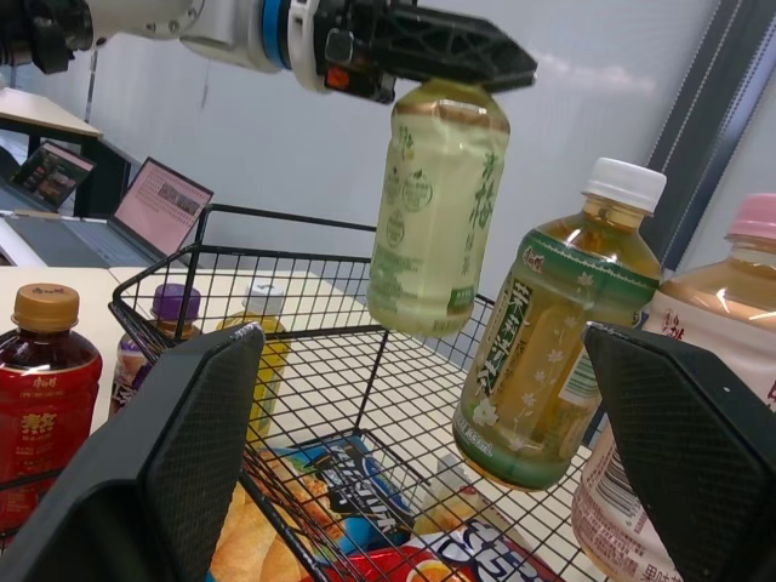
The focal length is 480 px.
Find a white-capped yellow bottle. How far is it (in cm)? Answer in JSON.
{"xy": [451, 127], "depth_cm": 21.8}
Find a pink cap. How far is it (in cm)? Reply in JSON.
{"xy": [755, 218], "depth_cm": 17.1}
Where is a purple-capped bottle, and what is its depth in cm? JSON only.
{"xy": [133, 366], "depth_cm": 32.1}
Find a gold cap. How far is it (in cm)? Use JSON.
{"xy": [46, 306], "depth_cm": 26.1}
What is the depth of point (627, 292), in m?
0.195
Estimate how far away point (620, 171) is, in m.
0.203
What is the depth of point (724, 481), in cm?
6.3
